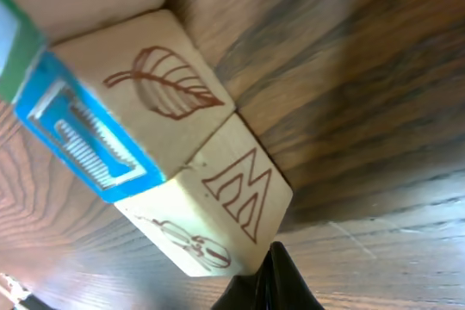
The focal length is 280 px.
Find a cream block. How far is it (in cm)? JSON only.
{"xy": [209, 215], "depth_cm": 6.2}
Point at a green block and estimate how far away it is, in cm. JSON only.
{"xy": [18, 38], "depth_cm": 4.9}
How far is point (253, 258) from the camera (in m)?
0.07
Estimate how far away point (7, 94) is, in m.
0.06
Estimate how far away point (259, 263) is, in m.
0.07
